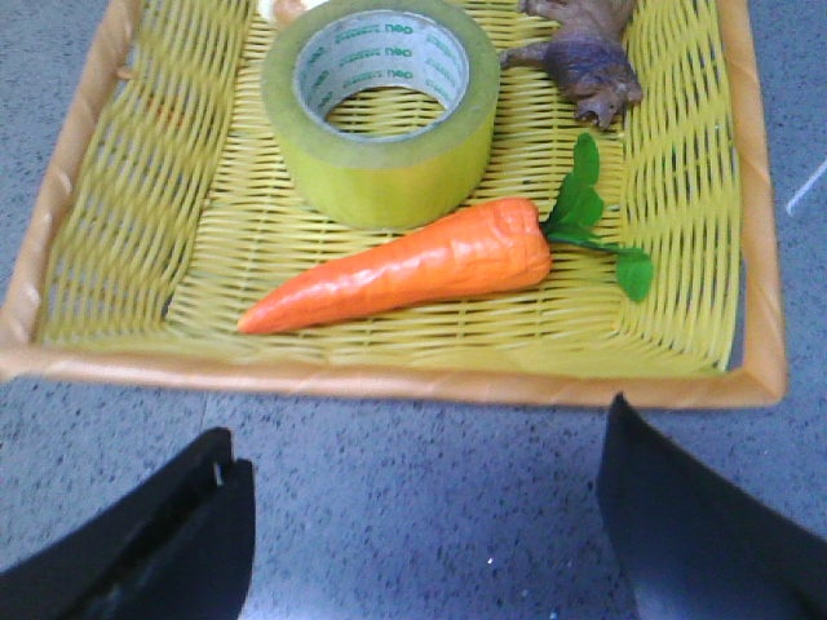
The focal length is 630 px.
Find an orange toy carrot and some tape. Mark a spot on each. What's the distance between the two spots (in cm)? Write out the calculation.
Orange toy carrot: pixel (489, 246), depth ≈ 27.1 cm
Tape: pixel (345, 48), depth ≈ 32.6 cm
Difference in the image plane ≈ 12.4 cm
Depth difference = 32.6 − 27.1 = 5.5 cm
Straight-line distance = √(difference in the image plane² + depth difference²) = √(12.4² + 5.5²) = 13.6 cm
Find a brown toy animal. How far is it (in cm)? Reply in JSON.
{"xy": [584, 58], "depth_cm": 32.6}
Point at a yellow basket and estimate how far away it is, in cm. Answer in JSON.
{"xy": [171, 218], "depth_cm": 30.6}
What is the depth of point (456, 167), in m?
0.29
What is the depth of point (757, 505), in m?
0.08
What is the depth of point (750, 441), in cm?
28.4
